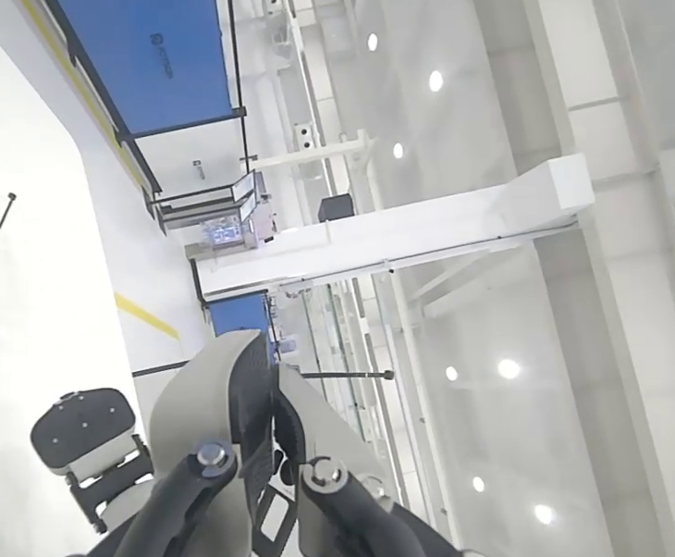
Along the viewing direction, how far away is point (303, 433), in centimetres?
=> 9.8 centimetres
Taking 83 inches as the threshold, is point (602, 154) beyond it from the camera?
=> yes
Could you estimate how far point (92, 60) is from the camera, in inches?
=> 92.0 inches
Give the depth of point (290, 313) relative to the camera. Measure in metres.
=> 5.279 metres
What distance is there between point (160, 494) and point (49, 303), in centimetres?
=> 43.4 centimetres
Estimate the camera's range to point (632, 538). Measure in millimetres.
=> 3232 millimetres
